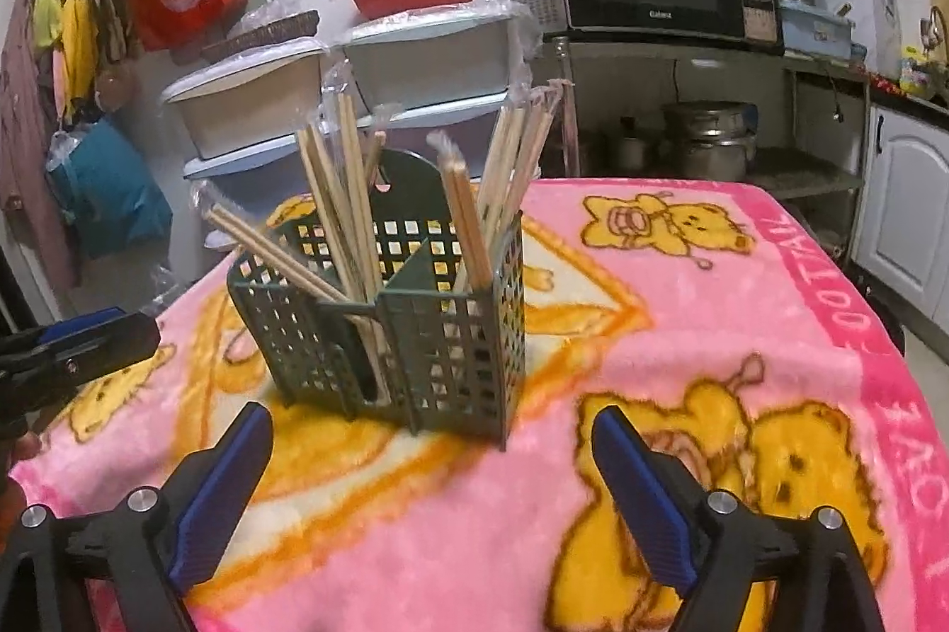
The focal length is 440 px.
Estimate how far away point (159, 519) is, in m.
0.064
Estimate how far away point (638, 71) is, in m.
1.034
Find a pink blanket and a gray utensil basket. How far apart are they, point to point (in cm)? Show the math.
Pink blanket: pixel (434, 591), depth ≈ 17.6 cm
Gray utensil basket: pixel (454, 367), depth ≈ 23.1 cm
Difference across the image ≈ 10.6 cm
Depth difference = 23.1 − 17.6 = 5.5 cm
Distance = √(difference across the image² + depth difference²) = √(10.6² + 5.5²) = 11.9 cm
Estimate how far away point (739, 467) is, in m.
0.190
